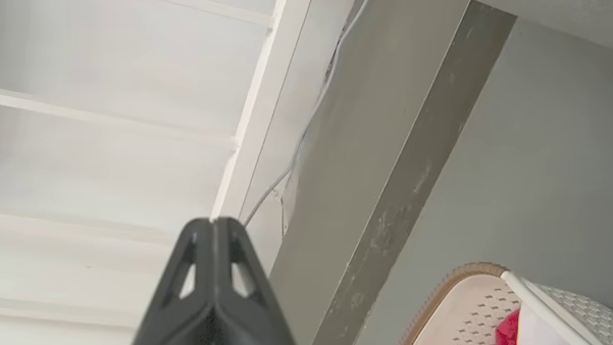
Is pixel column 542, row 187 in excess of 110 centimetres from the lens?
No.
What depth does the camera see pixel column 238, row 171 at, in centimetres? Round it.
80
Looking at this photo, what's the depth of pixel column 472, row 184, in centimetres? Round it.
69
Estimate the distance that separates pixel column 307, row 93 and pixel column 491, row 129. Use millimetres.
421
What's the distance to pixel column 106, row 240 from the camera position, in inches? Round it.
37
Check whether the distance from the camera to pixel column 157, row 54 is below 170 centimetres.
Yes.
